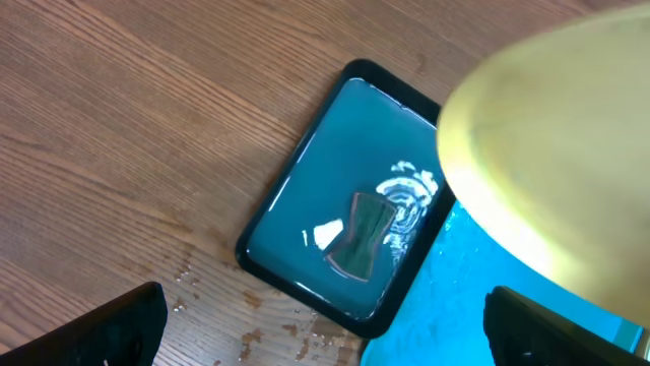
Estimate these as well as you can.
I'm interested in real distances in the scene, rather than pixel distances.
The spot at (347, 296) and the spot at (122, 29) are 16.1 in apart.
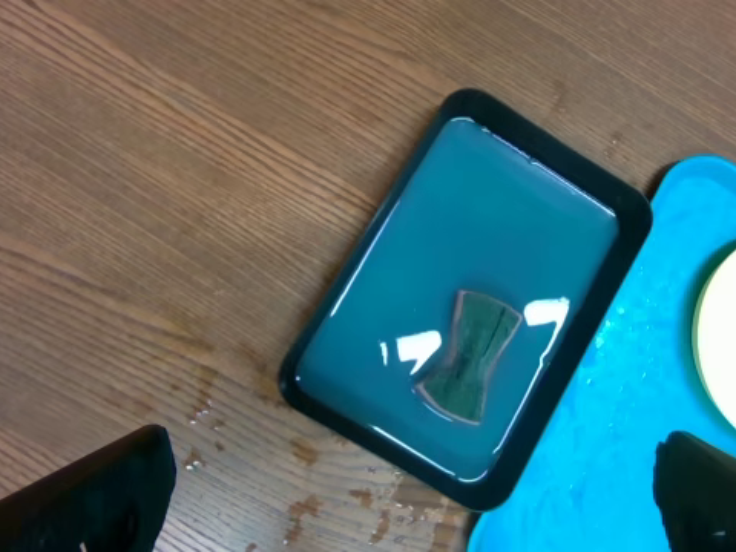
The spot at (80, 174) and the spot at (26, 377) are 6.1 in apart.
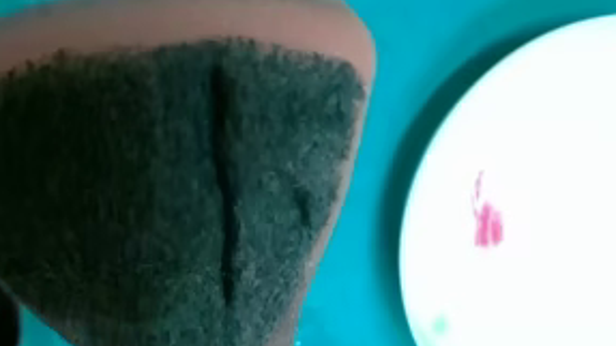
The spot at (501, 39) and the spot at (155, 104) are 10.3 in apart.
